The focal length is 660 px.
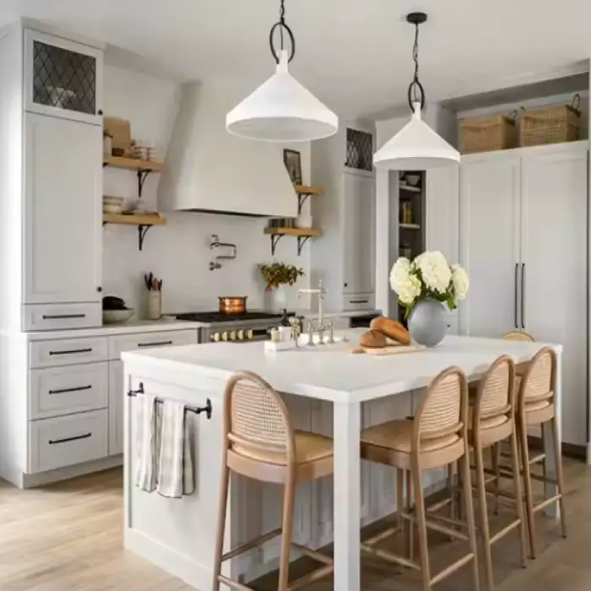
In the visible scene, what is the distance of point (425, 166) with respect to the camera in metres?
3.76

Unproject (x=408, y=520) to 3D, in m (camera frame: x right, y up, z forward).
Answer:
(0.52, -1.04, 3.04)

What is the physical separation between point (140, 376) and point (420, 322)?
139 centimetres

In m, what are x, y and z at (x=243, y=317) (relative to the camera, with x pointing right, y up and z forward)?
(-0.40, -0.17, 5.13)

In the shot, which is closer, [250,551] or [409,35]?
[250,551]

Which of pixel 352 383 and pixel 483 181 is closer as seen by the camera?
pixel 352 383

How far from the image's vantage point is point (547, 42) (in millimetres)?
4262

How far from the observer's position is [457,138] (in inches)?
234

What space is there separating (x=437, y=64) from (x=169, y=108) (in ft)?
6.88

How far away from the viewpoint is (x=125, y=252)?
4.96 metres

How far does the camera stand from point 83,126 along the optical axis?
4.20 meters

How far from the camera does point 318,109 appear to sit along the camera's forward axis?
2572 mm

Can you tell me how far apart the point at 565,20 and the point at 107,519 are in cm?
381

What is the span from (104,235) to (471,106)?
340 centimetres

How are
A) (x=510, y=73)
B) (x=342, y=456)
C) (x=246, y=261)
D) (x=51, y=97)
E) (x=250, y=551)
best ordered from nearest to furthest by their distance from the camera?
(x=342, y=456), (x=250, y=551), (x=51, y=97), (x=510, y=73), (x=246, y=261)

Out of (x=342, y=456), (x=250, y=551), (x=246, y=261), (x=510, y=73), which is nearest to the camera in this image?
(x=342, y=456)

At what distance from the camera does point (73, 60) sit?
4156 millimetres

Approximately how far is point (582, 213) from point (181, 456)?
3.51 meters

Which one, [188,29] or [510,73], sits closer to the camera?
[188,29]

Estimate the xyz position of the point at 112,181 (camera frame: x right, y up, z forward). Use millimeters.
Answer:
(-1350, 845, 4863)

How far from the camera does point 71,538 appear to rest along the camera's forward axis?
3174 millimetres

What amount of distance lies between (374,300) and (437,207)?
1.35 meters

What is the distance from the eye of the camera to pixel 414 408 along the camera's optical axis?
3436 millimetres
